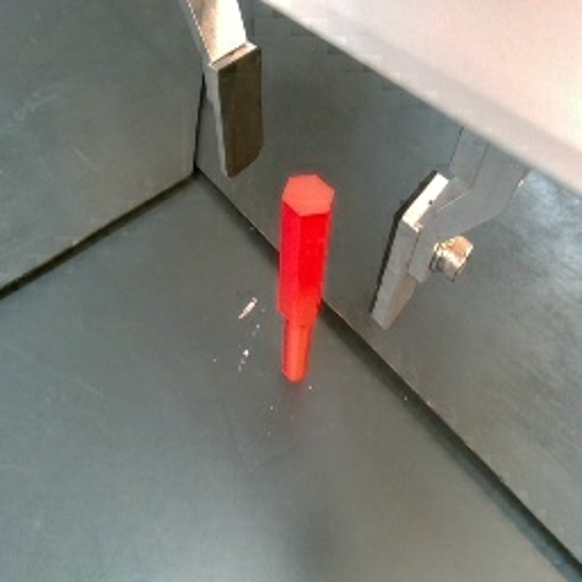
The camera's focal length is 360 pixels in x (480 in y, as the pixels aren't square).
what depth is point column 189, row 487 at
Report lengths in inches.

7.4

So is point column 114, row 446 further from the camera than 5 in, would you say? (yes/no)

Yes

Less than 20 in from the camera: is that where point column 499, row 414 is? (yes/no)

Yes

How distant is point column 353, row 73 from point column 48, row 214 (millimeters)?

231

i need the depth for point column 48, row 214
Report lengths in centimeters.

25.7

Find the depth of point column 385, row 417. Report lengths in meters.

0.211

